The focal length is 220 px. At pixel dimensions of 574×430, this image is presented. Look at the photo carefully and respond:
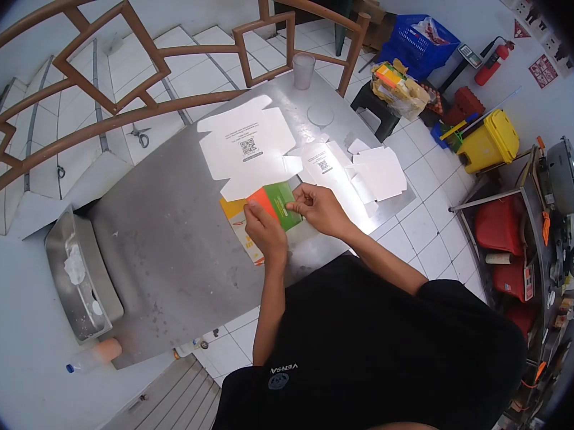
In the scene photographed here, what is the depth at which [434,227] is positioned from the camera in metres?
1.533

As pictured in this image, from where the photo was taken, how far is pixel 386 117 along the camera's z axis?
3.903 ft

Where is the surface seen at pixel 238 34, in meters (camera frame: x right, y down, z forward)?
(-0.148, -0.602, 0.534)

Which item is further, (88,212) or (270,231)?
(88,212)

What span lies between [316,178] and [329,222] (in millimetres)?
349

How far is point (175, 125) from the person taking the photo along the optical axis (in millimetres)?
781

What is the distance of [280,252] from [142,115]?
67.3 centimetres

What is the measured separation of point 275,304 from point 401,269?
25.6 centimetres

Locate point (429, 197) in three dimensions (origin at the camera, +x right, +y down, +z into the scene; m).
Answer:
(1.191, -0.151, 1.558)

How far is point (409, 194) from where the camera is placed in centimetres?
71.1

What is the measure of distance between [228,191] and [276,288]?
213 mm

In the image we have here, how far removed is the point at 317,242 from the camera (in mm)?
684

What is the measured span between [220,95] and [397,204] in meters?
0.774

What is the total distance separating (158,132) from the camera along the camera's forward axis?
29.92 inches

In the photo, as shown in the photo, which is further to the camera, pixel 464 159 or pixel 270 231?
pixel 464 159

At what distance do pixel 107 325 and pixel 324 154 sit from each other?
977 mm

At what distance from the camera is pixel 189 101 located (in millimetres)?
673

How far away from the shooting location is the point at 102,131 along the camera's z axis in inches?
20.28

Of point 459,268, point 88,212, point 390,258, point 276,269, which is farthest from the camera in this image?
point 459,268

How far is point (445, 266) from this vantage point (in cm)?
148.3

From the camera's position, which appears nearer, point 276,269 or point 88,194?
point 276,269

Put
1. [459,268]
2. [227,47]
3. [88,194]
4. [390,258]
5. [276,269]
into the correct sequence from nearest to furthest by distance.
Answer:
[390,258] → [276,269] → [227,47] → [88,194] → [459,268]

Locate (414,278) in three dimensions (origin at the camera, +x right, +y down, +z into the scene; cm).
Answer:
(24.5, 11.8, 35.7)
